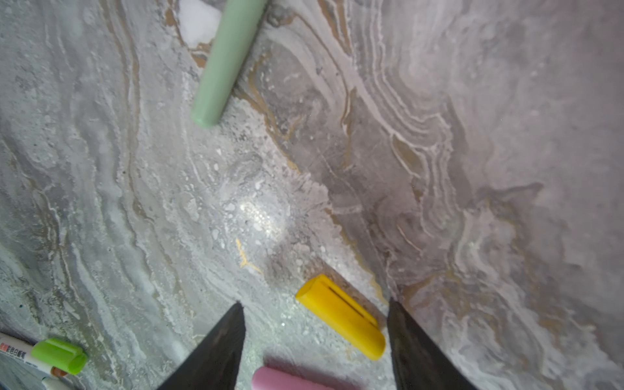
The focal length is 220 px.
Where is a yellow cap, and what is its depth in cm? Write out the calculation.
Position in the image: (319, 295)
Opposite edges: (305, 283), (384, 347)
Apparent size = √((384 − 305)² + (347 − 283)²) = 102 px
Actual size ≈ 4.2 cm
Depth = focal length × actual size ÷ apparent size = 220 × 4.2 ÷ 102 = 9.1 cm
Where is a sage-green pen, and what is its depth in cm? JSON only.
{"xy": [241, 17], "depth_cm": 7.1}
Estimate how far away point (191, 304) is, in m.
0.12
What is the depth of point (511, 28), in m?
0.06
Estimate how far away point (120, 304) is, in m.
0.14
